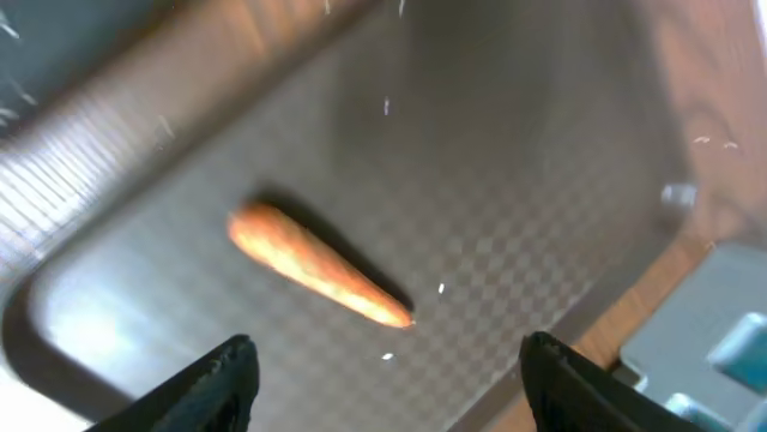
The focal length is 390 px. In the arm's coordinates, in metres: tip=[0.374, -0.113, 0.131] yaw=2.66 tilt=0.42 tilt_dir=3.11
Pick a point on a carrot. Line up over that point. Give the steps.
Carrot: at (267, 234)
Where the gripper would land: (293, 216)
Offset right in the image ~ -0.015 m
Offset up in the image ~ -0.006 m
Image right, in the arm's axes = (cos(yaw), sin(yaw)) = (cos(2.66), sin(2.66)) = (-0.886, 0.463)
Image up, in the arm's axes = (-sin(yaw), cos(yaw)) = (-0.463, -0.886)
Move = offset right * image right + offset up * image up = -0.015 * (-0.886, 0.463) + (-0.006) * (-0.463, -0.886) = (0.016, -0.002) m
New position = tip + move = (0.374, -0.113) + (0.016, -0.002) = (0.390, -0.115) m
Distance to move = sqrt(0.016**2 + (-0.002)**2) = 0.016 m
Lined up before moving (within 0.02 m)? 0.016 < 0.02, so yes
